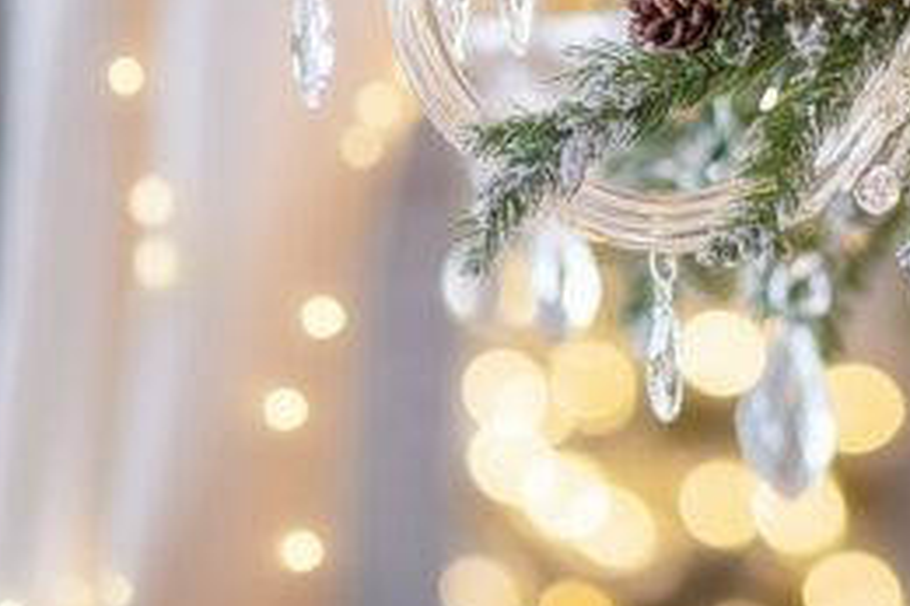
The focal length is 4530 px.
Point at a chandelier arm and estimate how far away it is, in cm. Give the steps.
Position in the image: (624, 201)
Edges: (414, 89), (883, 152)
Size in the image = √((883 - 414)² + (152 - 89)²) = 473 px
Physical size ≈ 12.1 cm
Distance from the camera = focal length × physical size / size in the image = 4530 × 12.1 / 473 = 115.9 cm
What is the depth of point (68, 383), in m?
1.57
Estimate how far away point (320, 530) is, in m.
1.59
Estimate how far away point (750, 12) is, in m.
1.15
